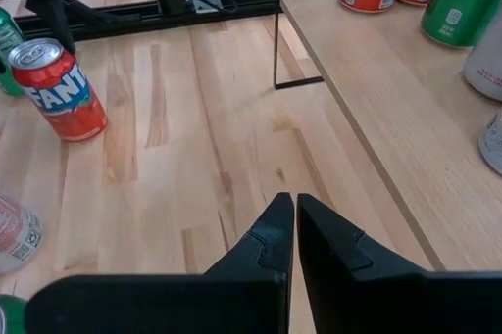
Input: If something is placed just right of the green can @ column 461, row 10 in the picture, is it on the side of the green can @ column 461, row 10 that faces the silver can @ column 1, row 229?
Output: no
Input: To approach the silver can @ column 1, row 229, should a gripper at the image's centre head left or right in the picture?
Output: left
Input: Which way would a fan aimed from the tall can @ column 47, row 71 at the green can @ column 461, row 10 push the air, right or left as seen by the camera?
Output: right
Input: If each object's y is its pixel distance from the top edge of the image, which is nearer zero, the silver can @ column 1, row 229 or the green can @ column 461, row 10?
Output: the green can
